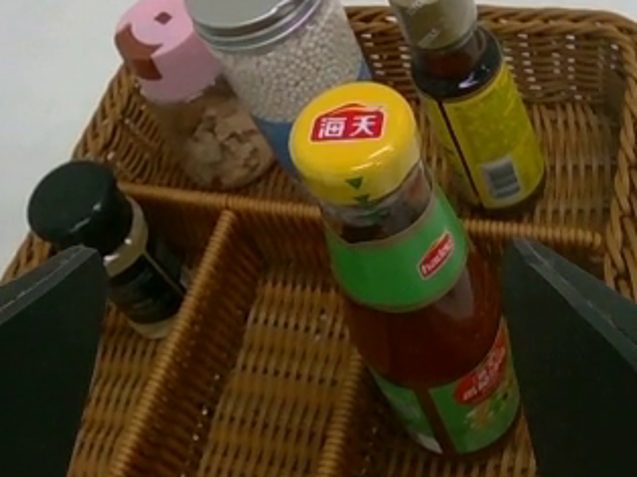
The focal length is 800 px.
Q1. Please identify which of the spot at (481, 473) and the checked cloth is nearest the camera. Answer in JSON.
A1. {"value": null}

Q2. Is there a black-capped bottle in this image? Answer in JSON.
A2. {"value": true}

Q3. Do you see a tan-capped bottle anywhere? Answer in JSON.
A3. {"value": true}

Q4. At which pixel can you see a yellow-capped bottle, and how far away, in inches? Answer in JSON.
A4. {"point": [376, 222], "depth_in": 8.4}

